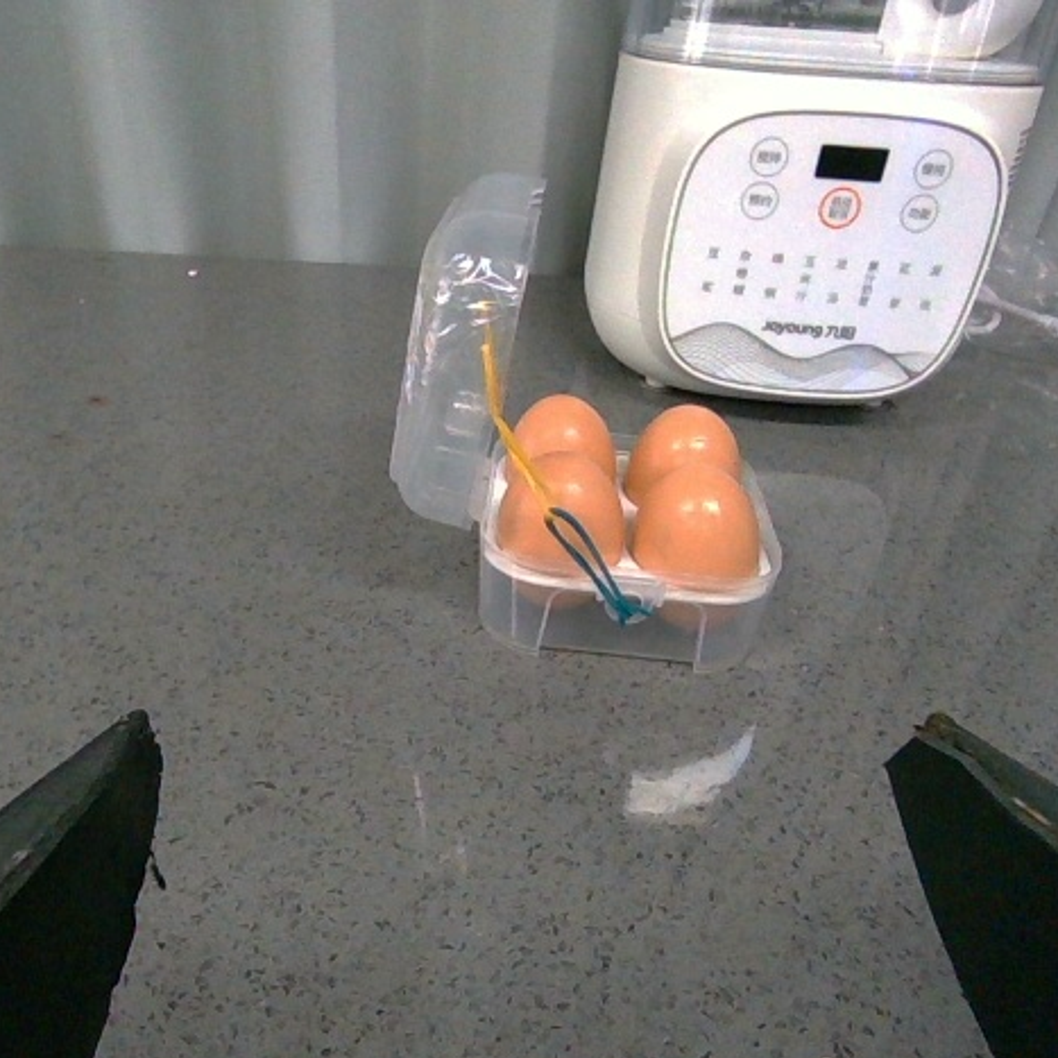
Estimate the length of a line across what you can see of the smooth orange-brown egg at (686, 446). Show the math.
True span ≈ 3.7 cm
Edge pixels: (631, 461), (732, 435)
Apparent span = √((732 − 631)² + (461 − 435)²) = 104 px
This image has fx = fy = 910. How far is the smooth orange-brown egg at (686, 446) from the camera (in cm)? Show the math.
Distance = focal length × true span / apparent span = 910 × 3.7 / 104 = 32.4 cm
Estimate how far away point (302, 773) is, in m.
0.260
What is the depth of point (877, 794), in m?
0.263
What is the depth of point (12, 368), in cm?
51.1
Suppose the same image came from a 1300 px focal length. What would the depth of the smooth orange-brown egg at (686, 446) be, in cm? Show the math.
Distance = focal length × true span / apparent span = 1300 × 3.7 / 104 = 46.2 cm
